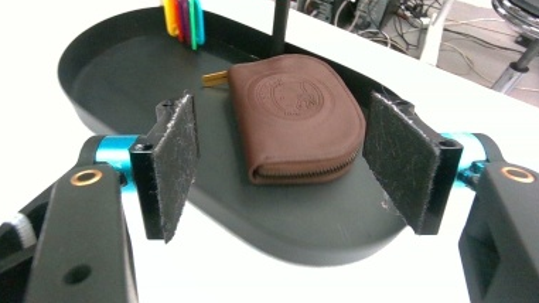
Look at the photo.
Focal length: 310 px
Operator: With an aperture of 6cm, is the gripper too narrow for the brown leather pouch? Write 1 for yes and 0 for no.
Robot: 1
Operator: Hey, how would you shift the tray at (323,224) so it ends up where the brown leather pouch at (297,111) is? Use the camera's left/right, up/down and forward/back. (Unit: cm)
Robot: 1.2cm to the left; 7.1cm up; 2.5cm forward
